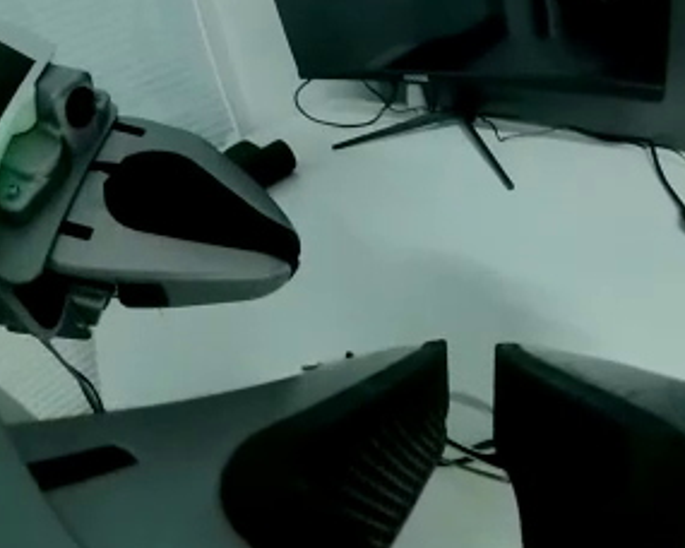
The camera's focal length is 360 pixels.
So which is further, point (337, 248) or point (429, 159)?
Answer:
point (429, 159)
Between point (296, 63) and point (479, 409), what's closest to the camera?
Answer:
point (479, 409)
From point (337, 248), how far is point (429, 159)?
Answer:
about 19.1 centimetres
